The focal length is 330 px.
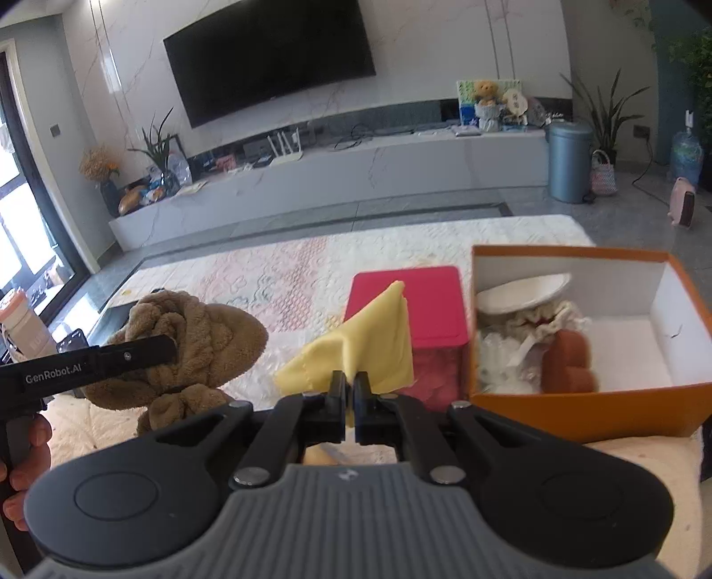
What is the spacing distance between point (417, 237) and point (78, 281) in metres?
2.782

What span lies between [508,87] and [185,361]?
1.979 meters

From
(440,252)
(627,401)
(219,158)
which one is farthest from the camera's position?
(219,158)

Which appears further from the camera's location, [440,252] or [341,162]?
[341,162]

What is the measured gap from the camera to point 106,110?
1696 mm

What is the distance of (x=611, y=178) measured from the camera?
1297 mm

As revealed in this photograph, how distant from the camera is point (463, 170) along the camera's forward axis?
1586 millimetres

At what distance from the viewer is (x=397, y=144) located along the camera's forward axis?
1564 mm

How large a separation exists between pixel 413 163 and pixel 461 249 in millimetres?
1227

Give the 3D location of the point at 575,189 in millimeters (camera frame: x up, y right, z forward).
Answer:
(551, 1116, 1321)

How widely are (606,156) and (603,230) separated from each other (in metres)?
0.521

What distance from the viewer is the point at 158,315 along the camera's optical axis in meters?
0.199

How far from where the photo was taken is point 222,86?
5.076 ft

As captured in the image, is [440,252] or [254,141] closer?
[440,252]

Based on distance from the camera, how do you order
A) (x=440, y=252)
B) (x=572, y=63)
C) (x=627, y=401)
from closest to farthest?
(x=627, y=401), (x=440, y=252), (x=572, y=63)

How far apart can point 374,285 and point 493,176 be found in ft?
5.134

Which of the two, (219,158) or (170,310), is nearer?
(170,310)

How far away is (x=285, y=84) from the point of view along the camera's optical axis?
1.537 metres

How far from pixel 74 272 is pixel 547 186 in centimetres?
342.6

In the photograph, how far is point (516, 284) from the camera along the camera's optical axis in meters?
0.365

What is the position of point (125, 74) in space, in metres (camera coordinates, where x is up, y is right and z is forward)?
(1.570, -1.563, 1.516)

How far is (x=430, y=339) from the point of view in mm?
276

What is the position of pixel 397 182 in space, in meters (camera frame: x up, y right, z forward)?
(0.622, 0.249, 1.693)
